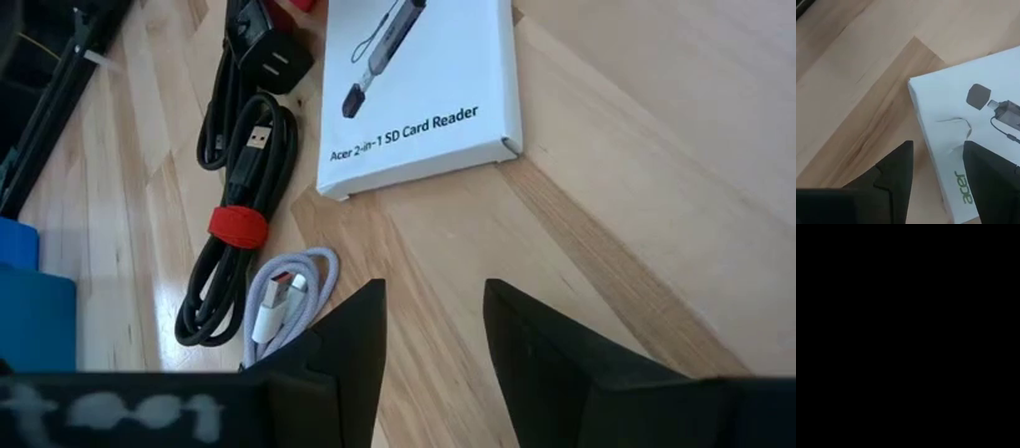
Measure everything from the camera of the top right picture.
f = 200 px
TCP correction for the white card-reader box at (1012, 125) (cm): right by 4.4, up by 0.7
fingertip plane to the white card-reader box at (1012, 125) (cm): 1.4
